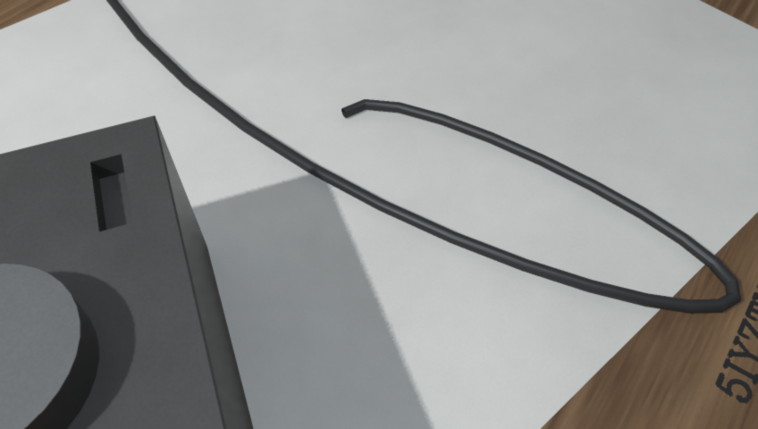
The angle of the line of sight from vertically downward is 37°.
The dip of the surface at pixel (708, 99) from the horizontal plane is 0°.
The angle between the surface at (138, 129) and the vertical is 90°.
